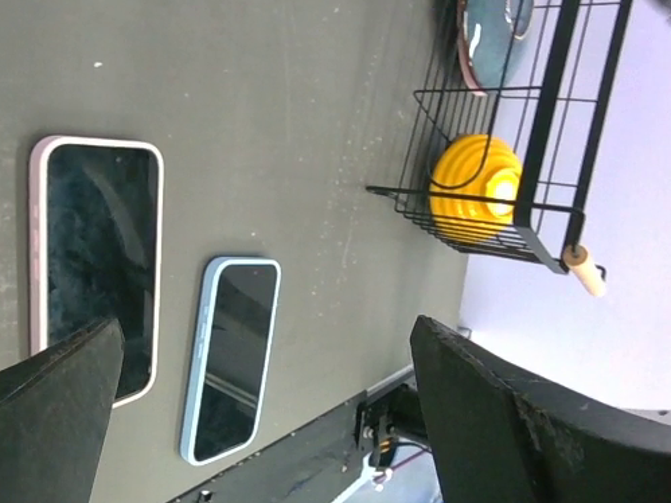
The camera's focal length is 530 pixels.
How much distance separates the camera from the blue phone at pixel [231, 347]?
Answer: ~0.38 m
